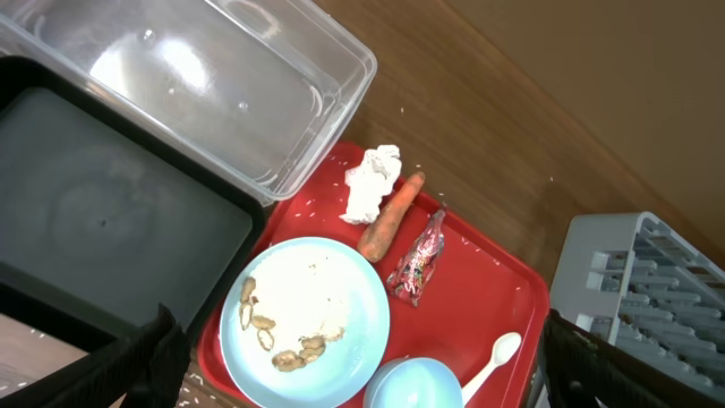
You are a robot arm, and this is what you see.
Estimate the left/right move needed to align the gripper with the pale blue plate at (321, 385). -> 46 mm left.
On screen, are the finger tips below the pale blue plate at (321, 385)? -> No.
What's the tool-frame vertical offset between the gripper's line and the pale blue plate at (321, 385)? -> 282 mm down.
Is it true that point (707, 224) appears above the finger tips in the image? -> Yes.
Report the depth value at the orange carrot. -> Around 423 mm.
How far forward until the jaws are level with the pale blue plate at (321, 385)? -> Around 202 mm.
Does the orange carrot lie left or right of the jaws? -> Right.
